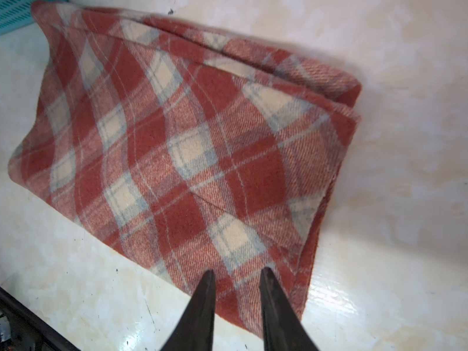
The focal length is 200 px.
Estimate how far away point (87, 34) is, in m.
0.241
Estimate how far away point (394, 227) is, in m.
0.137
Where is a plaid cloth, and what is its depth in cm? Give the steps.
Pixel: (183, 146)
Endpoints: (137, 263), (205, 28)
Size in pixels = √((205 − 137)² + (263 − 28)²) = 245 px
Physical size ≈ 22.2 cm
Distance = focal length × physical size / size in pixels = 200 × 22.2 / 245 = 18.1 cm
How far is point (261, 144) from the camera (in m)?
0.154
